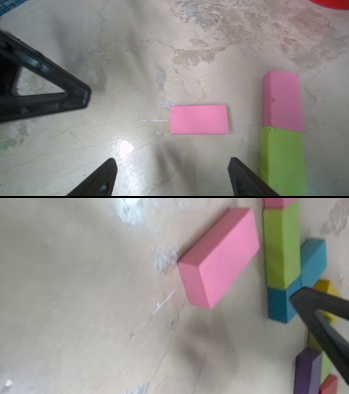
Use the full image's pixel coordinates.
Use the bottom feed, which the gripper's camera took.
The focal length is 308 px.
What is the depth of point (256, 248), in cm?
19.2
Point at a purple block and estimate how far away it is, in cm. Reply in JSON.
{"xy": [305, 384], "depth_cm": 29.6}
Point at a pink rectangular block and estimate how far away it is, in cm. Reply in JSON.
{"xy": [221, 258], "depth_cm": 16.8}
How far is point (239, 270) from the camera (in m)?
0.180
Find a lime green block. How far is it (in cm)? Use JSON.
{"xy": [282, 246], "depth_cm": 22.2}
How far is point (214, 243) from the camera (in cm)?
16.9
